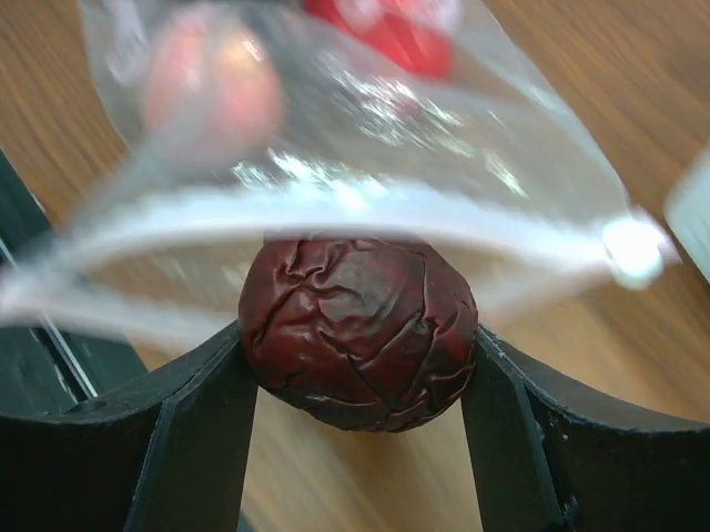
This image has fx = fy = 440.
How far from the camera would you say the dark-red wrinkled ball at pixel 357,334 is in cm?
~10.3 cm
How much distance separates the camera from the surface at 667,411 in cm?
~22.8 cm
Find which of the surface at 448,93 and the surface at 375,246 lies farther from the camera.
The surface at 448,93
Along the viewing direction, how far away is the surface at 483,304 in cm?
~24.0 cm
